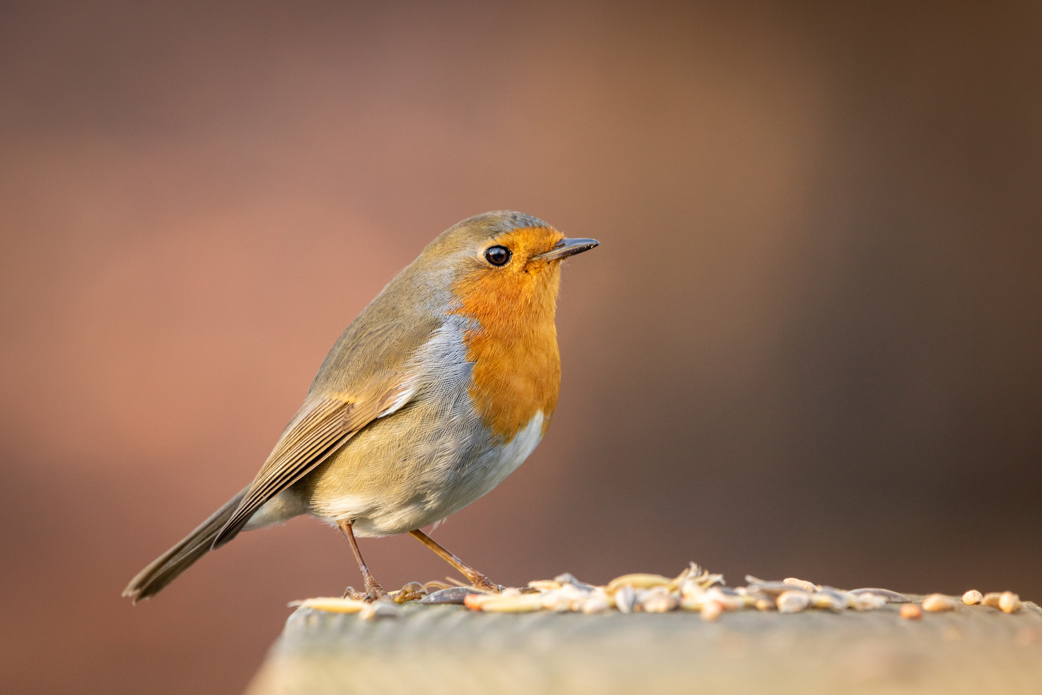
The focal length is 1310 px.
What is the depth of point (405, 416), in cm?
28.6
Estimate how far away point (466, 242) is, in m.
0.304
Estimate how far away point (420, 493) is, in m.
0.282
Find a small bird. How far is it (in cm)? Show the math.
Pixel: (415, 399)
Opposite edges: (136, 599), (594, 240)
Size in the image = √((594 - 136)² + (599 - 240)²) = 582 px
Real size ≈ 13.0 cm
Distance from the camera = focal length · real size / size in the image = 1310 · 13.0 / 582 = 29.3 cm
